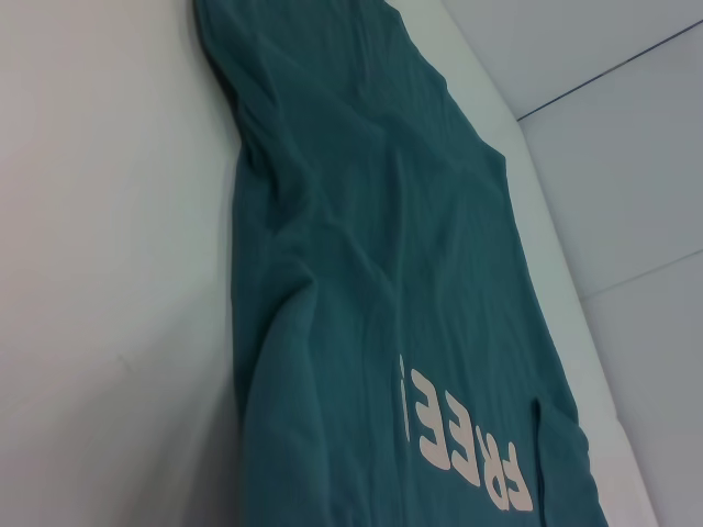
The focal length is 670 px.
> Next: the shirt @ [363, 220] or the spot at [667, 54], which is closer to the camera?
The shirt @ [363, 220] sits closer.
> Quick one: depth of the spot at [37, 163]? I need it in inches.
8.2 in from the camera.
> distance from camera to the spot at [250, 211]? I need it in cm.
About 29.1 cm from the camera.
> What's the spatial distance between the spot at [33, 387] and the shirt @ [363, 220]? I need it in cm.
roughly 25.3 cm
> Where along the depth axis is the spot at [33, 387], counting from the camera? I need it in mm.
175 mm.
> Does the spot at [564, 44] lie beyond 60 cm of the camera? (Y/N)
Y
